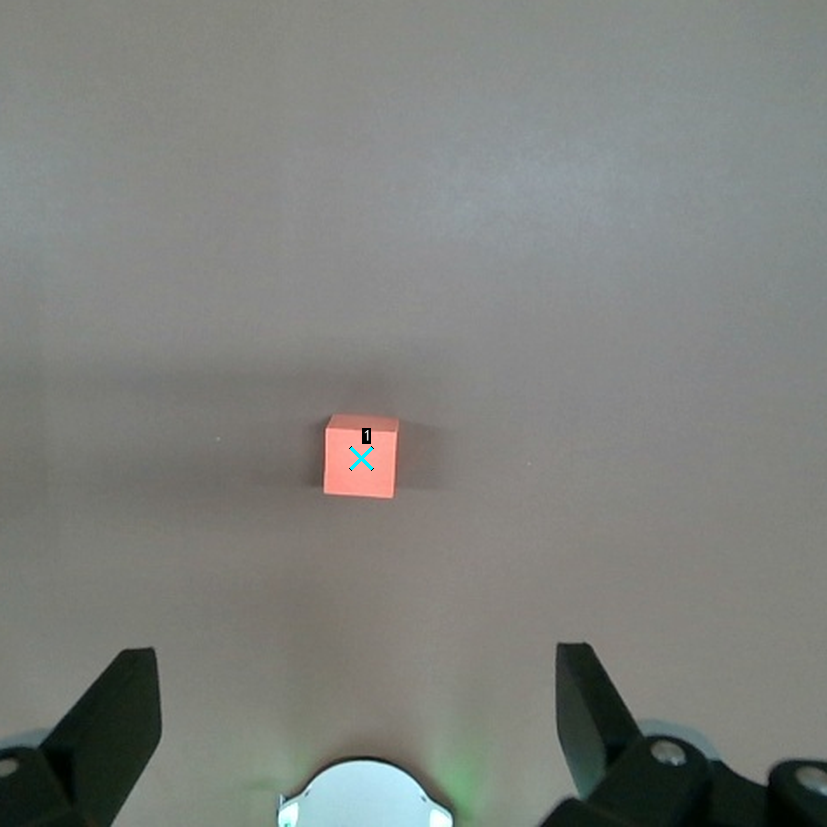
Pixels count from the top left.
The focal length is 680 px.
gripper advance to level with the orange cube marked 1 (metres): 0.424
